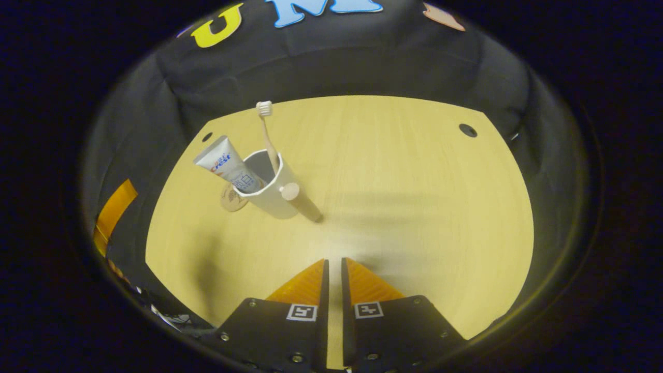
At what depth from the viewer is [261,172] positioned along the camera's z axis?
24.7cm

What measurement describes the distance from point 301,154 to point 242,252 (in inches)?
9.75

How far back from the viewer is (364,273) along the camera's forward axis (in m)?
0.12

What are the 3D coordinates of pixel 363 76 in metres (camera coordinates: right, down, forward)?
(0.123, -0.464, 0.400)

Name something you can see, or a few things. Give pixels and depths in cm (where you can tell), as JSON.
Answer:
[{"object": "toothpaste", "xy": [228, 168]}, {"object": "cup", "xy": [269, 191], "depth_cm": 19.0}, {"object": "toothbrush", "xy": [267, 132]}]

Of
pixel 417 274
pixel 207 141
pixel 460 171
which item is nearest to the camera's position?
pixel 417 274

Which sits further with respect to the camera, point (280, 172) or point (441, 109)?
point (441, 109)

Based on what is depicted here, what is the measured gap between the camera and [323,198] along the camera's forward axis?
279mm

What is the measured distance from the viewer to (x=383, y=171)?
0.28 metres

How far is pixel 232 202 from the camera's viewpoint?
0.32m

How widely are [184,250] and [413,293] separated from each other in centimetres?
46.9

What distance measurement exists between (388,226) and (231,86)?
2.751 feet

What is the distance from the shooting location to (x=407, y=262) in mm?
198

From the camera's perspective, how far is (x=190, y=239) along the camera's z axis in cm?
29.5

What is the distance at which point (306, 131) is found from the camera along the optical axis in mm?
381

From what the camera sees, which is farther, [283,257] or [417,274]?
[283,257]

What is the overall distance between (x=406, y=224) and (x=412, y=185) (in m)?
0.08

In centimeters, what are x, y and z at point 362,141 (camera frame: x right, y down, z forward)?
(7.7, -14.6, 33.0)
